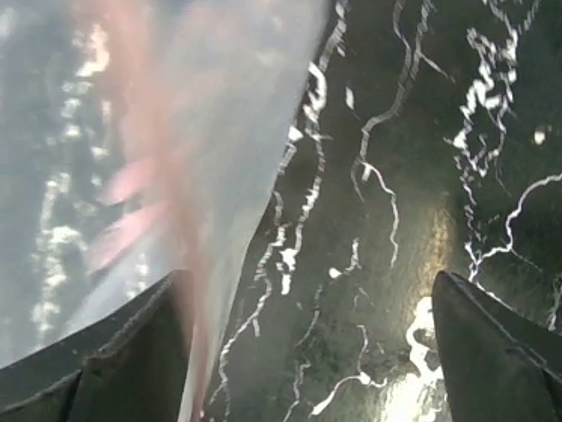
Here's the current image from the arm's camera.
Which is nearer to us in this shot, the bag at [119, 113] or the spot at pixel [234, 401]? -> The spot at pixel [234, 401].
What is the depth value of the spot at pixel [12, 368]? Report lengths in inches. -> About 3.6 inches from the camera.
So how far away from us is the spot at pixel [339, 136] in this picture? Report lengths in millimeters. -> Somewhere near 323 millimeters.
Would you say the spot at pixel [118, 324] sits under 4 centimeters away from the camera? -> no
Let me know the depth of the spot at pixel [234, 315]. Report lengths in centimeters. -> 36.1 centimeters from the camera.
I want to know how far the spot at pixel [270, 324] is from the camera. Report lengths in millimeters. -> Looks like 345 millimeters.
